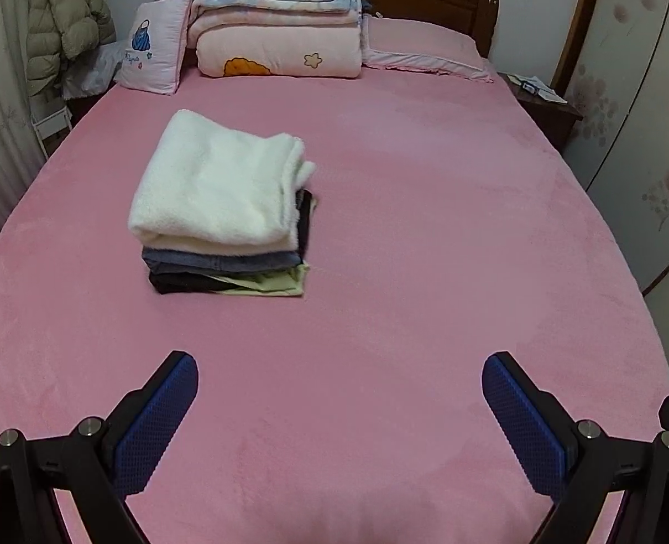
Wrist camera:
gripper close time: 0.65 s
Work out how far the bed at (449,238) is from the camera's viewpoint. Report lengths in m.
0.652 meters
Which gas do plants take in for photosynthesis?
Carbon dioxide
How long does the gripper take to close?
The gripper takes 0.65 s to close.
How far is the pillow at (427,50) located from the thick white fleece garment at (217,182) in m?
1.229 meters
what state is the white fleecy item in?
Folded, on top of a stack
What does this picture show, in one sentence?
Two open gripper jaws in front of a pink-covered bed that has a pile of folded clothes on it.
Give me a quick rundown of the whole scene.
A bedroom with a large bed under a pink cover, with a stack of folded clothes on its left side and pillows and folded bedding at the head. Two black gripper jaws with blue textured pads reach in from the bottom corners. A dark nightstand and pale wardrobe-like panels are on the right, and a puffy olive jacket is at the upper left.
